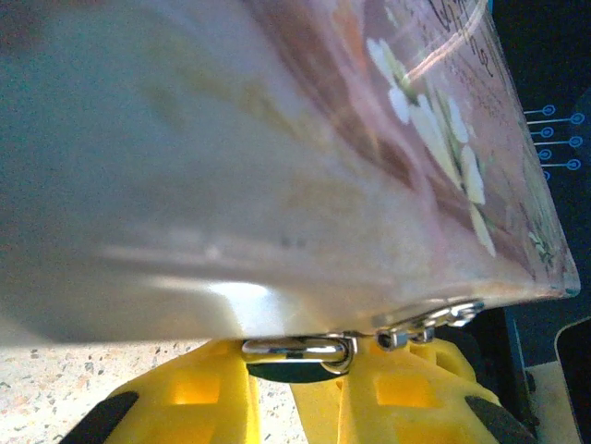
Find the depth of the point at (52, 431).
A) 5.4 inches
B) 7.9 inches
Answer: A
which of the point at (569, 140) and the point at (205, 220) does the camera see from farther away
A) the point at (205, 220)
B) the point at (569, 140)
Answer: B
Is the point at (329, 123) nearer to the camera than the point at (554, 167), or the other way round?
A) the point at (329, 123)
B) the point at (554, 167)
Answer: A
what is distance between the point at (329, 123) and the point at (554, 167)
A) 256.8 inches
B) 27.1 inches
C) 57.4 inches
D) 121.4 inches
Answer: B
